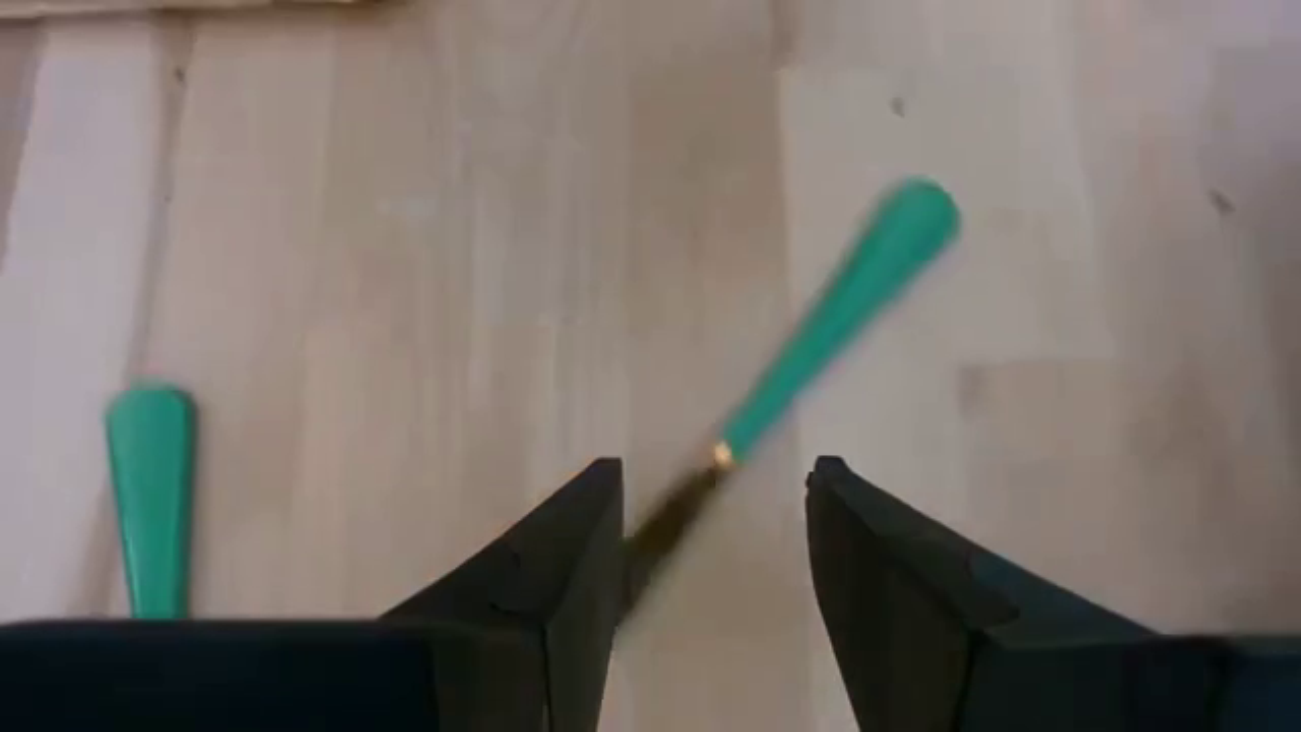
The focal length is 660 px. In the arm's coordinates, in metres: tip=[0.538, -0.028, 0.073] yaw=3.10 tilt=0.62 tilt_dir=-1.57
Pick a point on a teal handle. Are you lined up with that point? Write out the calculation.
Teal handle: pixel (915, 222)
Where the gripper would land if lowered straight down: (700, 506)
Offset right in the image ≈ 0.066 m
Offset up in the image ≈ 0.083 m
Image right, in the arm's axes = (cos(yaw), sin(yaw)) = (cos(3.10), sin(3.10)) = (-0.999, 0.042)
Image up, in the arm's axes = (-sin(yaw), cos(yaw)) = (-0.042, -0.999)
Move = offset right × image right + offset up × image up = 0.066 × (-0.999, 0.042) + 0.083 × (-0.042, -0.999) = (-0.069, -0.080) m
Goal = tip + move = (0.538, -0.028) + (-0.069, -0.080) = (0.469, -0.108) m
Length of the move = √((-0.069)² + (-0.080)²) = 0.106 m
Lined up (within 0.02 m)? 0.106 ≥ 0.02, so no
